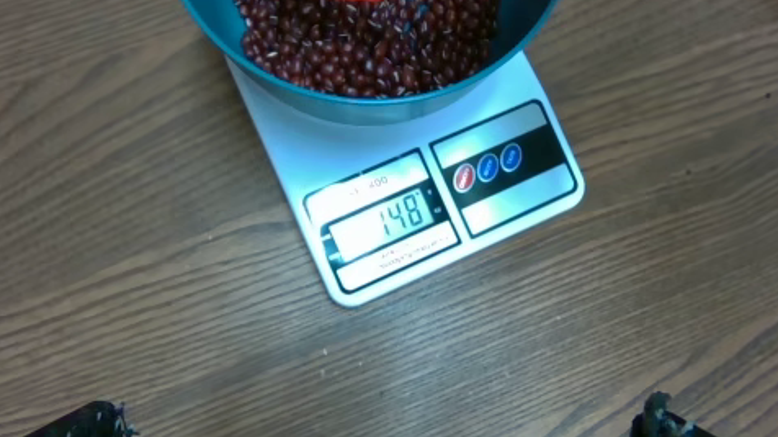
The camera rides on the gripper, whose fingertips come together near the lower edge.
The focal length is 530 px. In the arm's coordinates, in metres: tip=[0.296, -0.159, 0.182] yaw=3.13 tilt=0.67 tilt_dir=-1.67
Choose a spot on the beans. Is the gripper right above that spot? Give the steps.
Beans: pixel (409, 40)
Spot straight below the gripper: (359, 383)
Offset right in the image ≈ 0.019 m
Offset up in the image ≈ 0.167 m
Image right, in the arm's axes = (cos(yaw), sin(yaw)) = (cos(3.13), sin(3.13)) = (-1.000, 0.012)
Image up, in the arm's axes = (-sin(yaw), cos(yaw)) = (-0.012, -1.000)
Move = offset right × image right + offset up × image up = 0.019 × (-1.000, 0.012) + 0.167 × (-0.012, -1.000) = (-0.021, -0.167) m
New position = tip + move = (0.296, -0.159) + (-0.021, -0.167) = (0.275, -0.326) m
Length of the move = √((-0.021)² + (-0.167)²) = 0.168 m
Lined up (within 0.02 m)? 0.168 ≥ 0.02, so no
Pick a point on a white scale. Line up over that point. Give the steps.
White scale: pixel (290, 171)
Spot straight below the gripper: (359, 383)
Offset right in the image ≈ -0.039 m
Offset up in the image ≈ 0.108 m
Image right, in the arm's axes = (cos(yaw), sin(yaw)) = (cos(3.13), sin(3.13)) = (-1.000, 0.012)
Image up, in the arm's axes = (-sin(yaw), cos(yaw)) = (-0.012, -1.000)
Move = offset right × image right + offset up × image up = -0.039 × (-1.000, 0.012) + 0.108 × (-0.012, -1.000) = (0.038, -0.108) m
New position = tip + move = (0.296, -0.159) + (0.038, -0.108) = (0.334, -0.267) m
Length of the move = √(0.038² + (-0.108)²) = 0.114 m
Lined up already (within 0.02 m)? 0.114 ≥ 0.02, so no
